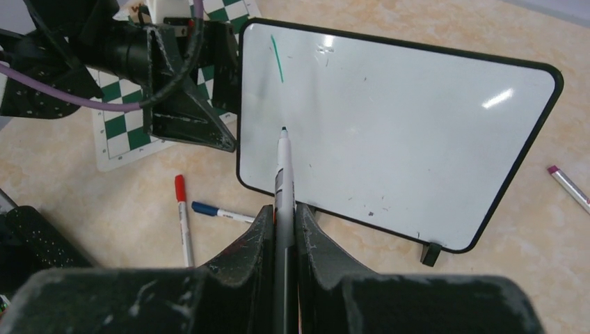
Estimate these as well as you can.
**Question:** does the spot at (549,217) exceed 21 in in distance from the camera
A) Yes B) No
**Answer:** B

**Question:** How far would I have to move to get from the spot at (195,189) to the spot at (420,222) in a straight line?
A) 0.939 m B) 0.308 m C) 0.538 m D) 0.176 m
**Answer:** B

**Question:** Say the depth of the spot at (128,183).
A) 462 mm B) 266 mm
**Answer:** A

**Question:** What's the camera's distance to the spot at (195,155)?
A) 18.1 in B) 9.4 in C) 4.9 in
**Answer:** A

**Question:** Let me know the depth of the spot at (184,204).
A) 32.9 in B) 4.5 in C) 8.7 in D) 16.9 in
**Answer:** D

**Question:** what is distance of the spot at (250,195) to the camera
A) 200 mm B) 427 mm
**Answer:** B

